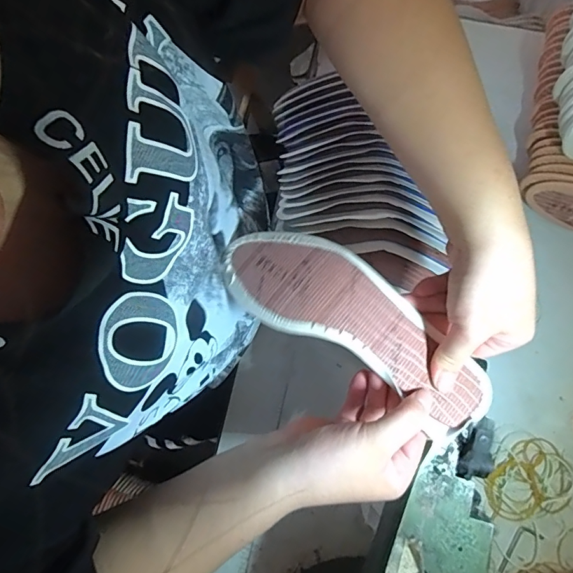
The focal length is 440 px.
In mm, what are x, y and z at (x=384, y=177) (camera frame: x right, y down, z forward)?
(112, -125, 505)

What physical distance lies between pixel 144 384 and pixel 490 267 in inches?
8.72

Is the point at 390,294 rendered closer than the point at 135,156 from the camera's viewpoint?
No

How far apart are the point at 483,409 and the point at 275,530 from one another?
0.286 meters

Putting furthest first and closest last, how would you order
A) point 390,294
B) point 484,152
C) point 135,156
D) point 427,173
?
point 390,294, point 427,173, point 484,152, point 135,156

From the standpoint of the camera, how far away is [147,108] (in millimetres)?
241

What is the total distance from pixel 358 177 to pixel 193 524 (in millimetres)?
383

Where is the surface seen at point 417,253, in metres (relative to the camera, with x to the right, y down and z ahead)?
(0.150, -0.038, 0.509)

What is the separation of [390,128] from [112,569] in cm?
35.2

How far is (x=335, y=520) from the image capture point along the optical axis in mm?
489

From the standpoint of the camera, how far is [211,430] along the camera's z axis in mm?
595

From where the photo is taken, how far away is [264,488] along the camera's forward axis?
295 mm

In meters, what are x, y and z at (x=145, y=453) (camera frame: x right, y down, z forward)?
(-0.190, 0.225, 0.596)

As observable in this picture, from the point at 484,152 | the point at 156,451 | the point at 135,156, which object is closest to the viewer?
the point at 135,156

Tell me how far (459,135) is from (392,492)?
0.246 metres

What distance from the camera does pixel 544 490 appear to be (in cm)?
48.4

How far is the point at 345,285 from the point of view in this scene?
13.31 inches

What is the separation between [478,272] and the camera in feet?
0.914

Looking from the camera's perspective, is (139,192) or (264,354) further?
(264,354)

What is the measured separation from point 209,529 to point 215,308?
6.09 inches

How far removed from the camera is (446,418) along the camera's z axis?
0.329 meters

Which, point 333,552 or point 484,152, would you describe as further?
point 333,552

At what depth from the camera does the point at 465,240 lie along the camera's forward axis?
0.283 meters
